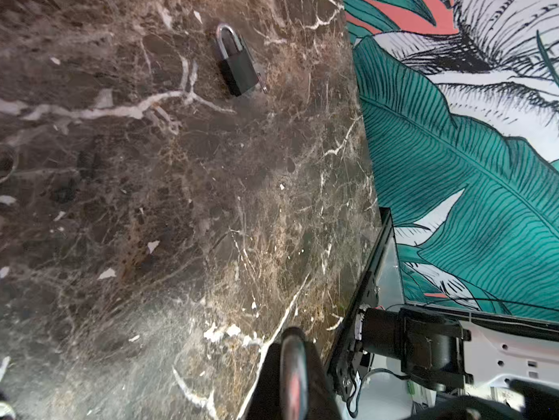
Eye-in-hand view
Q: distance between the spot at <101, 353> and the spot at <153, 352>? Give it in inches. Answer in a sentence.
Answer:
The direct distance between the spot at <101, 353> and the spot at <153, 352> works out to 1.2 inches.
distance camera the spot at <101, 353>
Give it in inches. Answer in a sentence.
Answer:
The camera sees the spot at <101, 353> at a depth of 6.0 inches.
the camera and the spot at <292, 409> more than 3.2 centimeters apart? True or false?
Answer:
true
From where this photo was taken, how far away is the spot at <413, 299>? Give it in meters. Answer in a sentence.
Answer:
The spot at <413, 299> sits 0.744 meters from the camera.
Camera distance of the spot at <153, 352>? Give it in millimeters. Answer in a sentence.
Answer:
Along the camera's viewing axis, the spot at <153, 352> is 174 millimeters out.
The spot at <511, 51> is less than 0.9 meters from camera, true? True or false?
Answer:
true
